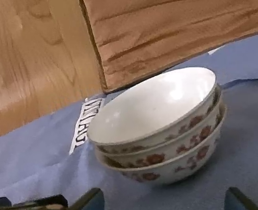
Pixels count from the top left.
Input: Point (77, 187) and point (46, 145): which is further from the camera?
Output: point (46, 145)
Input: If I'm looking through this camera, how far away is point (70, 126) (inches)? Digits only.
Output: 14.7
Input: Next, the distance between point (155, 81) and point (242, 159). [inches] Digits only.
Output: 3.4
